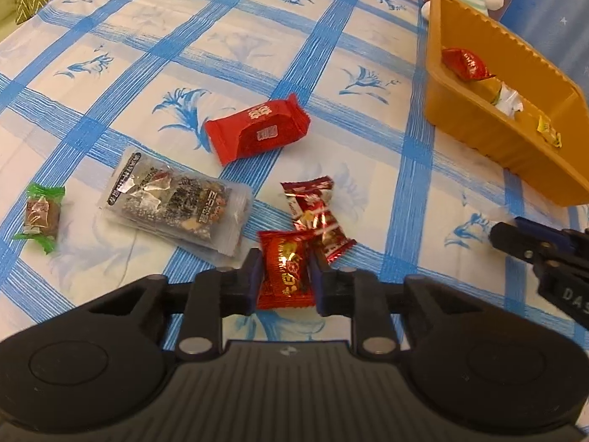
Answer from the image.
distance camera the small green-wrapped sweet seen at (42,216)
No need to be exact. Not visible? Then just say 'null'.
14 centimeters.
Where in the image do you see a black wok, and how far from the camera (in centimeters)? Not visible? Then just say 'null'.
null
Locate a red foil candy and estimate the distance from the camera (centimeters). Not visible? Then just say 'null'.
(285,271), 15 centimeters
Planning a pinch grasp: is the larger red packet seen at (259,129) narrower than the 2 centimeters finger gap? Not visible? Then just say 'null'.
No.
